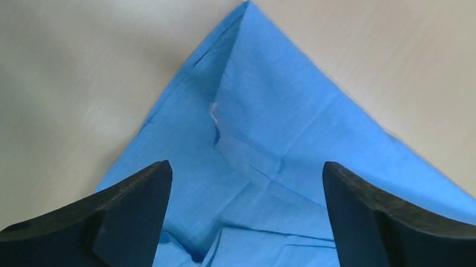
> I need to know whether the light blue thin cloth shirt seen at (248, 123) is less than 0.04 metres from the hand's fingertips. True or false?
false
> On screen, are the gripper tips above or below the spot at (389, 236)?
above
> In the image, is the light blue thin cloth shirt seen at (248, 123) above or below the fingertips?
above
